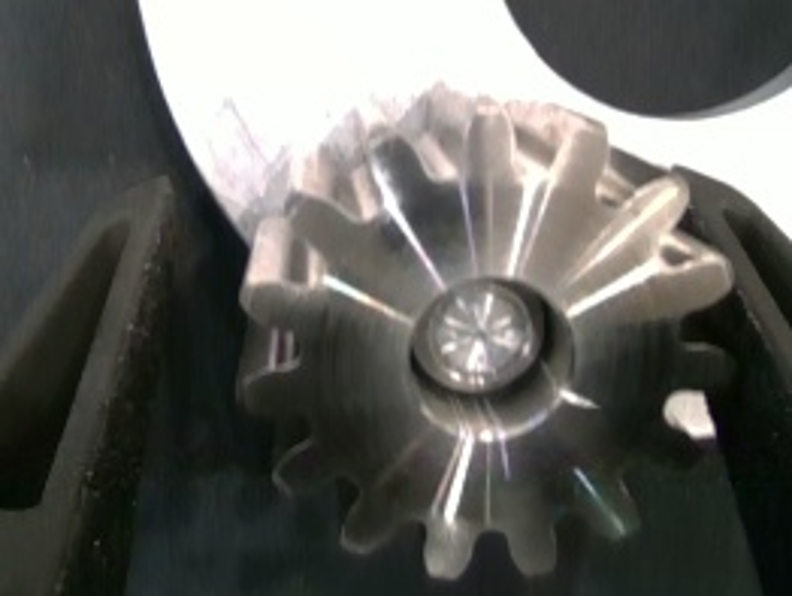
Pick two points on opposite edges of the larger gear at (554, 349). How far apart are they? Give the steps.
Real span ≈ 4.8 cm
Edges: (247, 303), (722, 375)
Span in the image = √((722 − 247)² + (375 − 303)²) = 480 px
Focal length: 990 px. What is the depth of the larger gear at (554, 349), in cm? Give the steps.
Depth = focal length × real span ÷ span in the image = 990 × 4.8 ÷ 480 = 9.9 cm
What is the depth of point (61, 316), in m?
0.098
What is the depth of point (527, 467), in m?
0.100
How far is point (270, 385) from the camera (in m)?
0.099
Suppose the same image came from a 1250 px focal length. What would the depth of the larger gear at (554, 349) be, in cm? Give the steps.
Depth = focal length × real span ÷ span in the image = 1250 × 4.8 ÷ 480 = 12.5 cm
